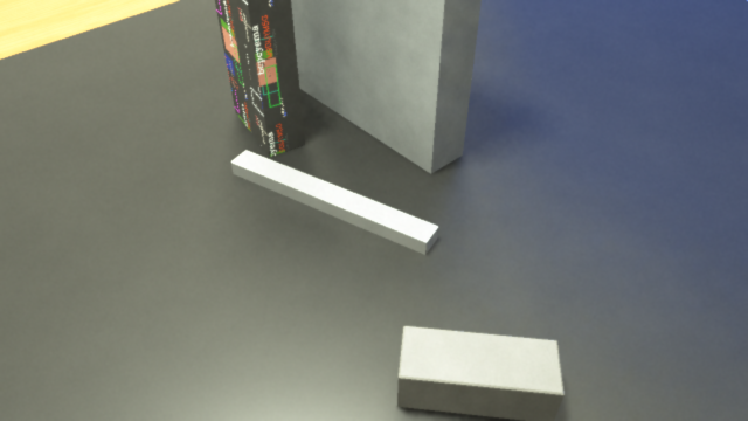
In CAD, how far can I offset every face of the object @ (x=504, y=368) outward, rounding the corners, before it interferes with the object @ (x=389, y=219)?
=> 0.074 m
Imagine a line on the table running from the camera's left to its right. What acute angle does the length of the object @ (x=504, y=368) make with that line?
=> 7°
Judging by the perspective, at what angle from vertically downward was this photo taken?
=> 48°
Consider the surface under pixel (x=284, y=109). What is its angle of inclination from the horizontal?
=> 90°
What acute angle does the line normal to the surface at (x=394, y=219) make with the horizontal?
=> 90°
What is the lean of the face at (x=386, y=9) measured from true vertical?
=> 0°
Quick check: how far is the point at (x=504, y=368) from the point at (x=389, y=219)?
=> 0.129 m
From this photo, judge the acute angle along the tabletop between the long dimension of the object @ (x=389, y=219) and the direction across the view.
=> 31°
